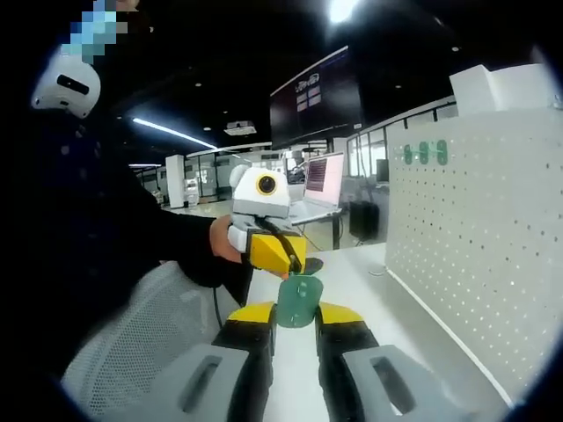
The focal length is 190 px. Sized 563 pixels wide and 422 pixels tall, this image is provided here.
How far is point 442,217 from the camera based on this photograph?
0.831 ft

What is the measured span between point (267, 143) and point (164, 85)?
12.901 feet

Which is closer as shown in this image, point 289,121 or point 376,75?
point 289,121

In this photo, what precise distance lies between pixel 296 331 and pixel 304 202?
0.74 meters

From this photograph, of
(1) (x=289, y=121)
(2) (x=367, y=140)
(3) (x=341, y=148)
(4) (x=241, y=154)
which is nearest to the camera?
(1) (x=289, y=121)

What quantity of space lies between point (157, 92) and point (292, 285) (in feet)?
10.63

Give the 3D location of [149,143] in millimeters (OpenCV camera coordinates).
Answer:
(-3823, -1942, 3613)

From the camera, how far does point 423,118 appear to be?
9.702 ft

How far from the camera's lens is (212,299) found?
31.5 centimetres

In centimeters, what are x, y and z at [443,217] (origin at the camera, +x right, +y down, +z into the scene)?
(26.6, 0.2, 25.0)

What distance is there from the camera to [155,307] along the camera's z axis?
0.626ft

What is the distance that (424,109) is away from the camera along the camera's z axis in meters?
2.78

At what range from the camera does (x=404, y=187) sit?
0.37 m

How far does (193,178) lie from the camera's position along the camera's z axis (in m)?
5.18

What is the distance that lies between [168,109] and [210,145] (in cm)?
259.5

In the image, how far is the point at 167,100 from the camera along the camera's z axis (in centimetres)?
211.9

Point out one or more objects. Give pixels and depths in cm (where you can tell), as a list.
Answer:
- white worktop (352, 272): 49.0 cm
- white perforated mounting plate (466, 255)
- dark screen (315, 98): 64.1 cm
- laptop (322, 180): 85.4 cm

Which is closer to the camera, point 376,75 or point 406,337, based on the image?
point 406,337
